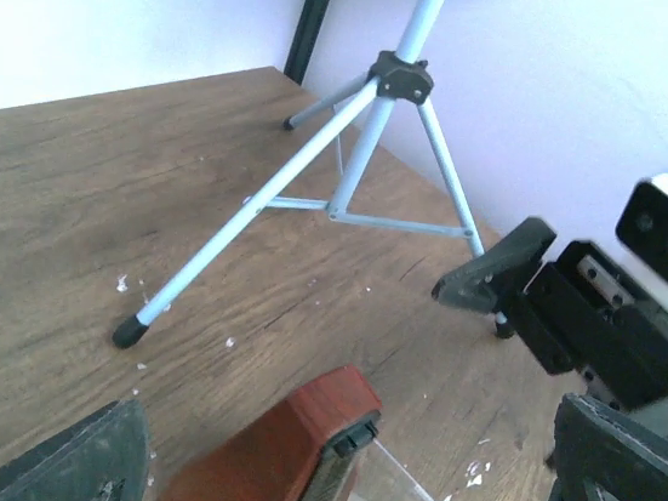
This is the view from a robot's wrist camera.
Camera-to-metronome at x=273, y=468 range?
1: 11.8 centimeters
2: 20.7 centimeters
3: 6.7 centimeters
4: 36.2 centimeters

2

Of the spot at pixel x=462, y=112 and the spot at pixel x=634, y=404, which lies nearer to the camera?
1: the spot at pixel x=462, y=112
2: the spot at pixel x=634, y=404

2

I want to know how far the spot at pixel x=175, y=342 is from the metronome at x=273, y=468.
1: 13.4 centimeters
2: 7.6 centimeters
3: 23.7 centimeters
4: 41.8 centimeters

3

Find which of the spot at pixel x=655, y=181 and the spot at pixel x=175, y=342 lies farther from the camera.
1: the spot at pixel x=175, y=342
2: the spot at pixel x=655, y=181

1

